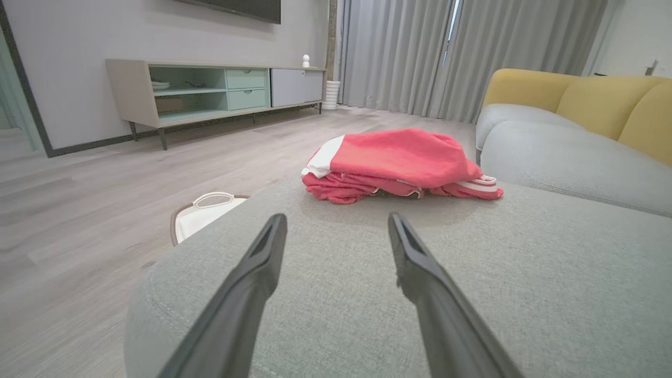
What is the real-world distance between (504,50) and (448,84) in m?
0.698

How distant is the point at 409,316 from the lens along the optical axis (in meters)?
0.203

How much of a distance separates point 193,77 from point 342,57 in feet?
8.448

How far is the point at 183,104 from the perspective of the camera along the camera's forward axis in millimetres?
1838

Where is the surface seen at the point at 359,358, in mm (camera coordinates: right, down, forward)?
(16, 112, 180)

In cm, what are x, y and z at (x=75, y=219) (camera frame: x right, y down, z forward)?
(-96.0, 6.8, 90.0)

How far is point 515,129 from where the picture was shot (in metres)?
1.150

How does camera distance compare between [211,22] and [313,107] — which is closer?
[211,22]

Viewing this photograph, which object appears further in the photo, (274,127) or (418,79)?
(418,79)

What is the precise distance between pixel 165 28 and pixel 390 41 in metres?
2.796

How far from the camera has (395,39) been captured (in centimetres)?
342.7

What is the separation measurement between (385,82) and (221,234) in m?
3.916

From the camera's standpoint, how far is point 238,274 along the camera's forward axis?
0.075 m

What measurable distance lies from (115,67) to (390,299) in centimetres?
201.3

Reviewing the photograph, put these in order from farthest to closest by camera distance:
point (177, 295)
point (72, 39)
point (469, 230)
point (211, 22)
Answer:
1. point (211, 22)
2. point (72, 39)
3. point (469, 230)
4. point (177, 295)

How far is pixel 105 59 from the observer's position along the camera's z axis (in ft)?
4.748

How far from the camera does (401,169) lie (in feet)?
1.005

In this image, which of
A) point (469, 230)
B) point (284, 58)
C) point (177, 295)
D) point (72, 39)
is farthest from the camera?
point (284, 58)

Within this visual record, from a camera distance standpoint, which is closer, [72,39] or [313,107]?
[72,39]

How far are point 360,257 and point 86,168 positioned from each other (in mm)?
1686

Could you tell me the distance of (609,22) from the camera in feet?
7.569

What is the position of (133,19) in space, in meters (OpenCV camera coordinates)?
(-1.256, -1.127, 1.508)

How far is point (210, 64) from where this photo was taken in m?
1.686
